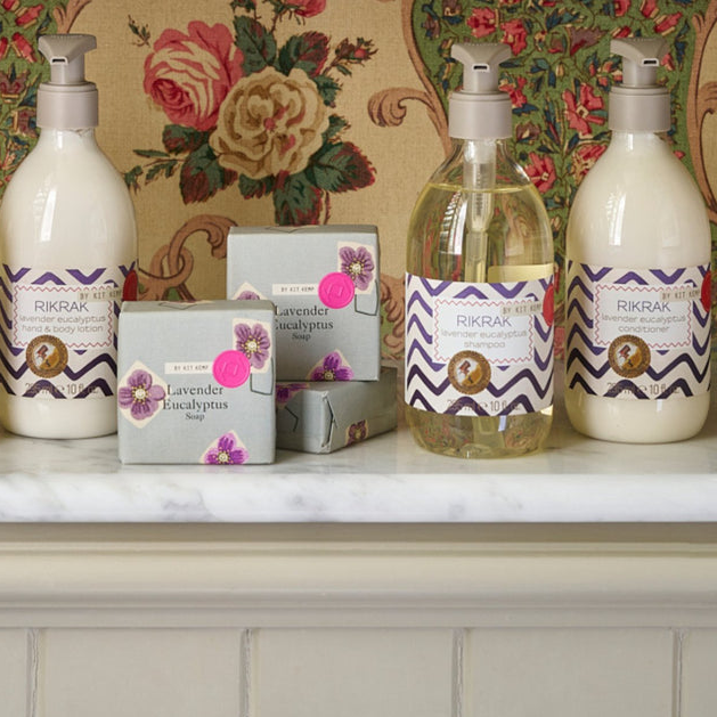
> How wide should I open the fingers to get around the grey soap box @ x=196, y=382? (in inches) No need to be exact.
I'd say 3 inches.
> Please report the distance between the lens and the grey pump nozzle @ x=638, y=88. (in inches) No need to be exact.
Roughly 37 inches from the viewpoint.
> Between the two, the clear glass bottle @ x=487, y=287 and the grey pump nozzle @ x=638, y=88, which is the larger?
It'd be the clear glass bottle.
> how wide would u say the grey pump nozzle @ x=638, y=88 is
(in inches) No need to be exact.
My estimate is 1 inch.
